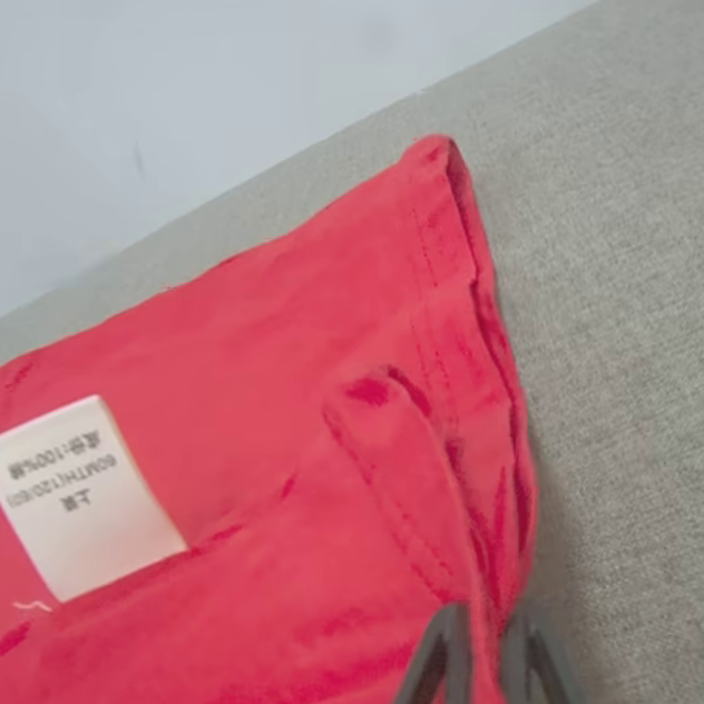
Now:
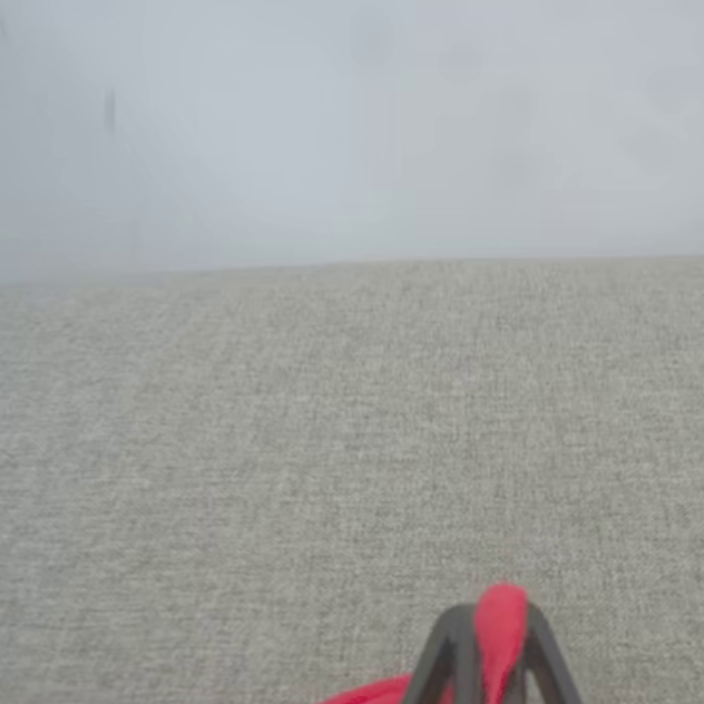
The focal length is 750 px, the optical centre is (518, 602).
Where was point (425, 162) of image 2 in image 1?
[338, 101]
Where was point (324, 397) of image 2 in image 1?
[292, 181]
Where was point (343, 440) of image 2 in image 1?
[304, 187]
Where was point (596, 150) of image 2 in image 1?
[447, 38]
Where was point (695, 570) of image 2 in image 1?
[486, 137]
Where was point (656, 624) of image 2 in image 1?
[467, 161]
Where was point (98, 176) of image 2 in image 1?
[138, 208]
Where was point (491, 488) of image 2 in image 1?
[382, 163]
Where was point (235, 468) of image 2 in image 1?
[254, 220]
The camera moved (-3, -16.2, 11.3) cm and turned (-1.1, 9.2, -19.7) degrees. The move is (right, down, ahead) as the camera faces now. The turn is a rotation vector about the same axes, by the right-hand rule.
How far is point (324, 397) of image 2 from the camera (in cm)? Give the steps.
In image 1: (292, 181)
Lens distortion: small
Without the rotation = (292, 181) rotated by (1.1, -9.2, 19.7) degrees = (324, 65)
Parallax in y = 65 - 397 = -332 px
Pixels from centre = 65 - 602 = -537 px
Depth = (focal length × move down - pixels from centre × move ahead) / parallax = (750 × (-16.2) - (-537) × 11.3) / (-332) = (-12150 - (-6068.1)) / (-332) = -6081.9 / (-332) = 18.3 cm
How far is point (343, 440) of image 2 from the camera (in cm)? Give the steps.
In image 1: (304, 187)
Lens distortion: small
Without the rotation = (304, 187) rotated by (1.1, -9.2, 19.7) degrees = (334, 77)
Parallax in y = 77 - 440 = -363 px
Pixels from centre = 77 - 602 = -525 px
Depth = (focal length × move down - pixels from centre × move ahead) / parallax = (750 × (-16.2) - (-525) × 11.3) / (-363) = (-12150 - (-5932.5)) / (-363) = -6217.5 / (-363) = 17.1 cm
